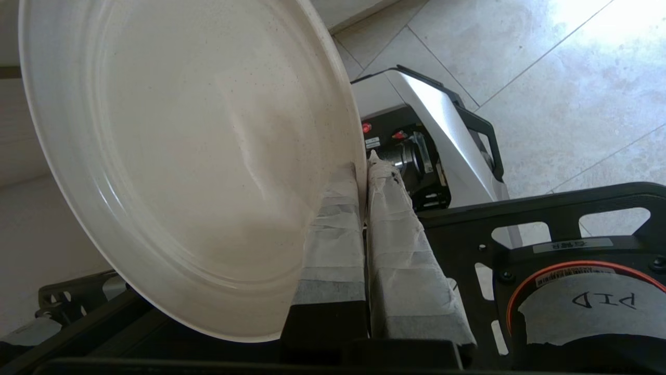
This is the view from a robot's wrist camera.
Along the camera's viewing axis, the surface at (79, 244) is 1.562 meters out.
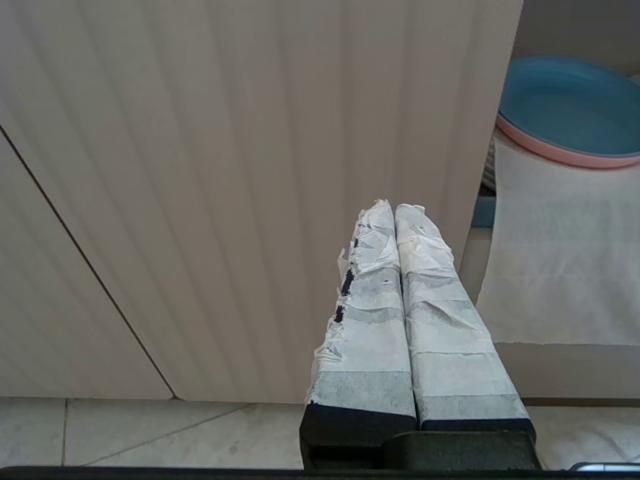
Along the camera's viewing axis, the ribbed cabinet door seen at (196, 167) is 0.383 meters out.
